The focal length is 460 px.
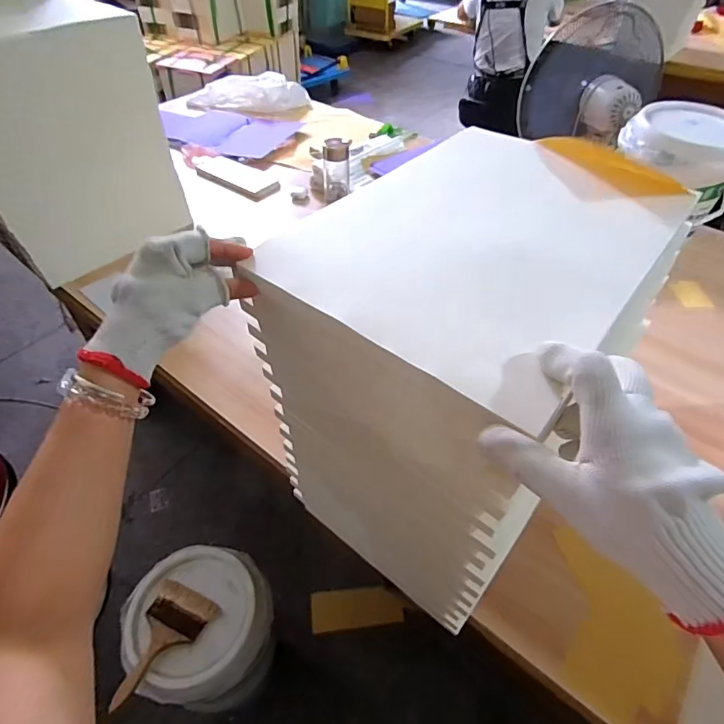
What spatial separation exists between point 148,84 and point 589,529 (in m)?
1.202

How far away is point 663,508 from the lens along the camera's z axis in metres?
0.227

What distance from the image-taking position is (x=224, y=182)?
1.413 metres

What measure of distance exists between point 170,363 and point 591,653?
82.3 cm

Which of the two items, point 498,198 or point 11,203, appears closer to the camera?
point 498,198

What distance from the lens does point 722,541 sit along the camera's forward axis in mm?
236

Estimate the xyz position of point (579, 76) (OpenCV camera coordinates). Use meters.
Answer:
(0.666, -0.877, 1.424)

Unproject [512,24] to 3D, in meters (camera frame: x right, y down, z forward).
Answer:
(0.720, -1.614, 2.217)

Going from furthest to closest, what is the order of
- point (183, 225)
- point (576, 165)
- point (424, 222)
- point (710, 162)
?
point (183, 225), point (710, 162), point (576, 165), point (424, 222)

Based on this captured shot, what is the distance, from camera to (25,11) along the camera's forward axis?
3.236 feet

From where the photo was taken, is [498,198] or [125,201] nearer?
[498,198]

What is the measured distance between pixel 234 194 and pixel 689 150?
114.7 centimetres

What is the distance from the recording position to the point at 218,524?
1.480 m

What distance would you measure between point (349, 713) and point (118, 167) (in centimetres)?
143.7

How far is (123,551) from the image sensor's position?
1428mm

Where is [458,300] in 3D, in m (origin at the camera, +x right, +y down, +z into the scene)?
(0.073, -0.047, 0.349)

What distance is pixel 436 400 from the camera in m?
0.318

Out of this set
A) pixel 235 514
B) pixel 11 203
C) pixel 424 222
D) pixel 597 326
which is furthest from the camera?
pixel 235 514

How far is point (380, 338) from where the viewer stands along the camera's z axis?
31.7 centimetres

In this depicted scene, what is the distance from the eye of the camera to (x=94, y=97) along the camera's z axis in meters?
0.960

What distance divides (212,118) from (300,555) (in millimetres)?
1598

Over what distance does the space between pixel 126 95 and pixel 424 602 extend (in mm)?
1137
